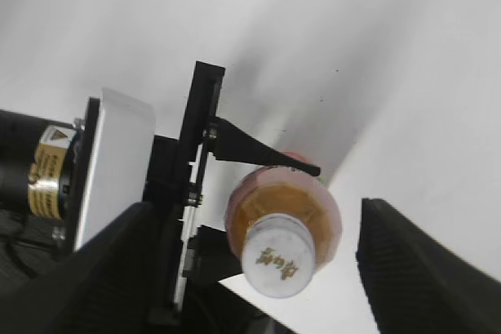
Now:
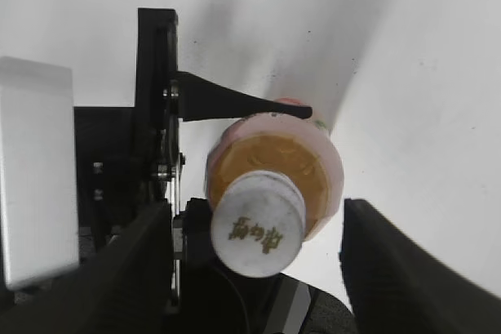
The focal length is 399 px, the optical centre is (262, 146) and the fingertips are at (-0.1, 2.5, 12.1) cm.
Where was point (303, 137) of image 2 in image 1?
[315, 192]
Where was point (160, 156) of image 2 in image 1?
[191, 185]
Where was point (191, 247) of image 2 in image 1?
[201, 269]
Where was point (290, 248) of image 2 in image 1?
[302, 279]
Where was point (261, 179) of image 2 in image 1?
[285, 221]
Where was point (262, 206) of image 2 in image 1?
[286, 242]
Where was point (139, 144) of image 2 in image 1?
[177, 172]
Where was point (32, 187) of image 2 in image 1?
[112, 189]
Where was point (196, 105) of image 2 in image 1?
[227, 148]
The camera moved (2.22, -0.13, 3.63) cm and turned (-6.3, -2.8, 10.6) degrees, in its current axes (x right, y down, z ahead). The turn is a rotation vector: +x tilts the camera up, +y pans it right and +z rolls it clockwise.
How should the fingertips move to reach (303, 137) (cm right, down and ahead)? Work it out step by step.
In image 1: (315, 192)
Lens distortion: small
Corrected for the turn = (315, 192) rotated by (6.3, 2.8, -10.6) degrees = (338, 136)
Shift in x = 338 - 303 = 35 px
Pixels from centre = 338 - 262 = 76 px
Depth = (focal length * move right - pixels from centre * move ahead) / shift = (399 * 2.22 - 76 * 3.63) / 35 = (885.78 - 275.88) / 35 = 609.9 / 35 = 17.4 cm
Right of the camera = (x - centre x) * depth / focal length = (303 - 262) * 17.4 / 399 = 1.8 cm
Down from the camera = (y - centre y) * depth / focal length = (137 - 146) * 17.4 / 399 = -0.4 cm
From the fingertips = (right, down, depth) - fingertips = (1.8, -0.4, 17.4) - (-0.1, 2.5, 12.1) = (1.9, -2.9, 5.3) cm
Between the fingers? no
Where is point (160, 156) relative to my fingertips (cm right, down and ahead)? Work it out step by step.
In image 1: (191, 185)
Lens distortion: small
Corrected for the turn = (191, 185) rotated by (6.3, 2.8, -10.6) degrees = (215, 152)
Shift in x = 215 - 160 = 55 px
Pixels from centre = 215 - 262 = -47 px
Depth = (focal length * move right - pixels from centre * move ahead) / shift = (399 * 2.22 - (-47) * 3.63) / 55 = (885.78 - (-170.61)) / 55 = 1056.39 / 55 = 19.2 cm
Right of the camera = (x - centre x) * depth / focal length = (160 - 262) * 19.2 / 399 = -4.9 cm
Down from the camera = (y - centre y) * depth / focal length = (156 - 146) * 19.2 / 399 = 0.5 cm
From the fingertips = (right, down, depth) - fingertips = (-4.9, 0.5, 19.2) - (-0.1, 2.5, 12.1) = (-4.8, -2.0, 7.1) cm
Between the fingers? no
